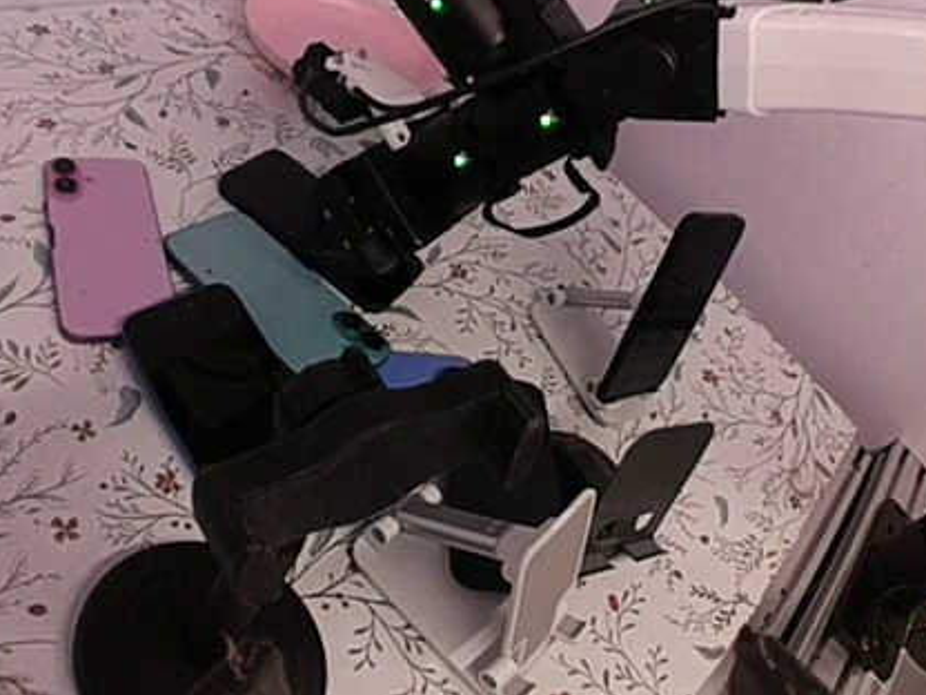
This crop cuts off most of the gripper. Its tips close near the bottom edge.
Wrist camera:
Comparing distances from the fingertips to the white phone stand at (x=481, y=627) and to the teal phone at (x=299, y=312), the shorter one belongs to the white phone stand.
To bring the tool in line with the black phone at (x=205, y=359), nudge it left.
Along the tool axis, the black phone at (x=205, y=359) sits beyond the tool tip by 10 inches.
